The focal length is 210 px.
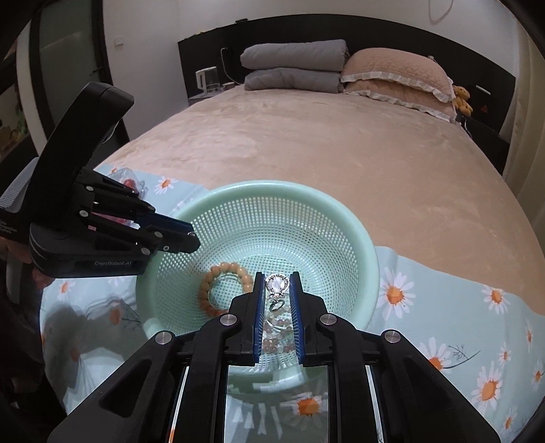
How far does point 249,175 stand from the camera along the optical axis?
380 millimetres

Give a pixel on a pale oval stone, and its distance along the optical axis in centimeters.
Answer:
(276, 284), 12.8 centimeters

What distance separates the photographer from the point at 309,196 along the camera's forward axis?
22.1cm

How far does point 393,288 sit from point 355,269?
0.085 metres

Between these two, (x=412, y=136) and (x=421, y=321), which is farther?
(x=412, y=136)

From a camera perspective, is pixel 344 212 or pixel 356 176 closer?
pixel 344 212

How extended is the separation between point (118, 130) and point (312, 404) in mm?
2079

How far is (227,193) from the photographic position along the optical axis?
0.238 meters

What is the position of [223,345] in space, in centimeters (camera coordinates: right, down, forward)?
(-1.7, 4.3, 6.4)

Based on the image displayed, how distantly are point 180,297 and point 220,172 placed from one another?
0.859ft

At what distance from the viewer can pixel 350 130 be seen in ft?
1.757

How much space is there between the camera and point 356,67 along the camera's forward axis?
2.958 feet

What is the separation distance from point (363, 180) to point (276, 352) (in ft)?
1.038

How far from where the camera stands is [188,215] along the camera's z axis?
22.2 centimetres

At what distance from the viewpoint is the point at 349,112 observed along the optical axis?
2.240ft

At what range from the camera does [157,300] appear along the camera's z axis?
16.1cm

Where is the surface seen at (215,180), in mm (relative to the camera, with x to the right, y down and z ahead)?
(-104, -76, 376)

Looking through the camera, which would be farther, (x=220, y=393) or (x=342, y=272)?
(x=342, y=272)
